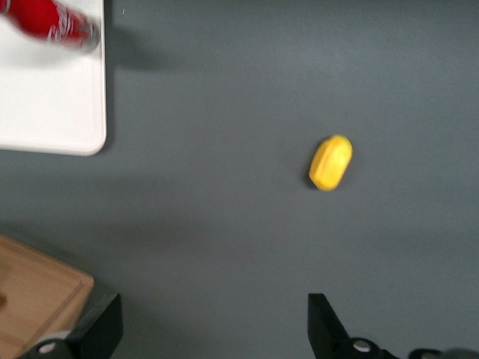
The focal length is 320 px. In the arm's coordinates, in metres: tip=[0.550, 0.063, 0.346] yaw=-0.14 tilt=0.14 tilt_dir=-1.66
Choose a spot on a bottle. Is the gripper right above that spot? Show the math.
Bottle: pixel (38, 16)
Going straight down, the gripper lands at: (223, 166)
Error right in the image ≈ -0.182 m
Error up in the image ≈ 0.184 m
Image right, in the arm's axes = (cos(yaw), sin(yaw)) = (cos(-0.14), sin(-0.14)) = (0.990, -0.140)
Image up, in the arm's axes = (-sin(yaw), cos(yaw)) = (0.140, 0.990)
Move = error right × image right + error up × image up = -0.182 × (0.990, -0.140) + 0.184 × (0.140, 0.990) = (-0.154, 0.208) m
New position = tip + move = (0.550, 0.063) + (-0.154, 0.208) = (0.396, 0.271) m
Distance to move = √((-0.154)² + 0.208²) = 0.259 m
Lined up (within 0.02 m)? 0.259 ≥ 0.02, so no
